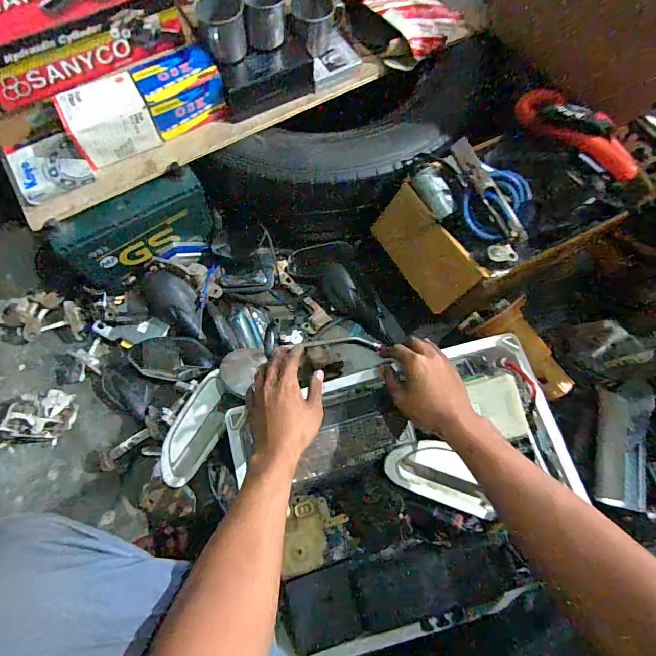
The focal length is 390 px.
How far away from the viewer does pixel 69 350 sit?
659 millimetres

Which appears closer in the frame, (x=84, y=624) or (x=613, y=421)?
(x=84, y=624)

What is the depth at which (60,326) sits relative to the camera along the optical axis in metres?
0.680

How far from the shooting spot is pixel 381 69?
650 millimetres

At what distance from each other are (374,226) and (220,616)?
0.575m

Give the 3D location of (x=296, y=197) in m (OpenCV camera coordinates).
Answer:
(-0.057, -0.227, 0.668)

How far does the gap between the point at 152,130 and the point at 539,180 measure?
1.939 ft

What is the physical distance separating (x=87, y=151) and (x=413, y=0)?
0.549 meters

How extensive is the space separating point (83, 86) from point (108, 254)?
0.773 feet

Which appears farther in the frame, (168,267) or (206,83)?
(168,267)

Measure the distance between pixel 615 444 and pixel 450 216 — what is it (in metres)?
0.424

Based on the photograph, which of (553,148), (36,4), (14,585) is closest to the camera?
(14,585)

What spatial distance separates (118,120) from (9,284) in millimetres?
505

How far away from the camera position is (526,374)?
1.870ft

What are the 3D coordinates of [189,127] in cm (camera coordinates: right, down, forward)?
(-21.1, -30.4, 57.4)

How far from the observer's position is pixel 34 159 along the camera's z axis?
527 mm

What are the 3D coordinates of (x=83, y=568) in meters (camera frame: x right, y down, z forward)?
(-0.179, 0.176, 0.272)

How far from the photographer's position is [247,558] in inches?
12.25

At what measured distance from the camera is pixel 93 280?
0.621 m

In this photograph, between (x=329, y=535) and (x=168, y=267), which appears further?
(x=168, y=267)

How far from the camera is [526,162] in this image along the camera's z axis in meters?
0.623

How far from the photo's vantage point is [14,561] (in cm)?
24.3

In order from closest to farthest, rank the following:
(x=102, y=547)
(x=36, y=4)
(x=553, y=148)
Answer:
(x=102, y=547) < (x=36, y=4) < (x=553, y=148)
